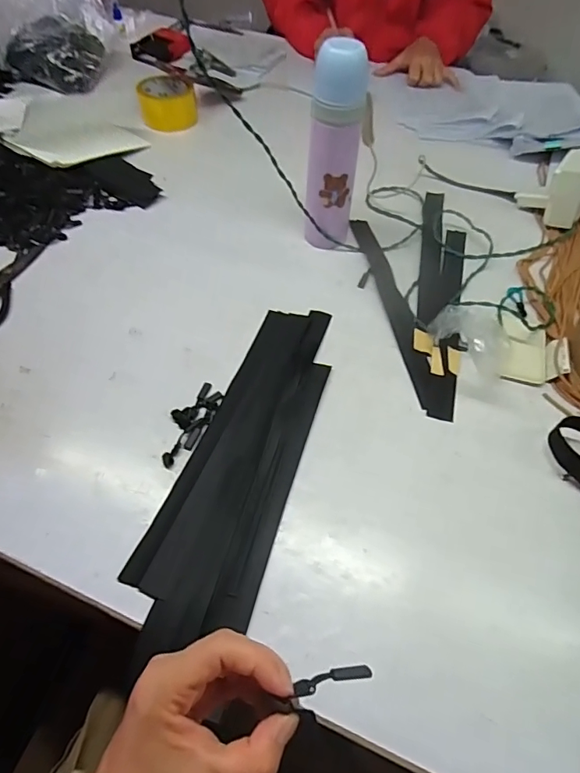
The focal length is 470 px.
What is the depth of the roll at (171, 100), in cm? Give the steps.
Edge pixels: (138, 103), (197, 103)
True span ≈ 11.0 cm
Span in pixels = 197 - 138 = 59 px
Distance = focal length · true span / span in pixels = 470 · 11.0 / 59 = 87.6 cm
